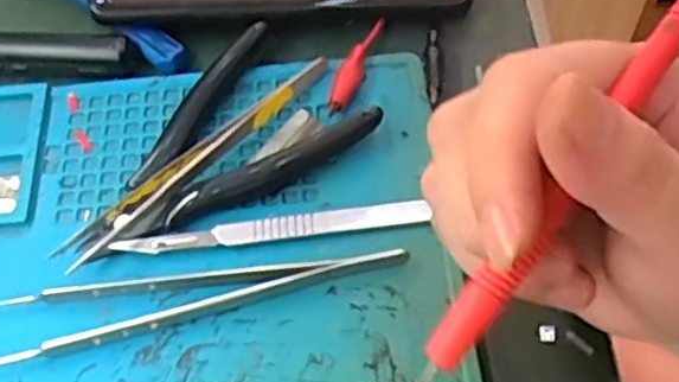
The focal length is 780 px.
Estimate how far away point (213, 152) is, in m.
0.30
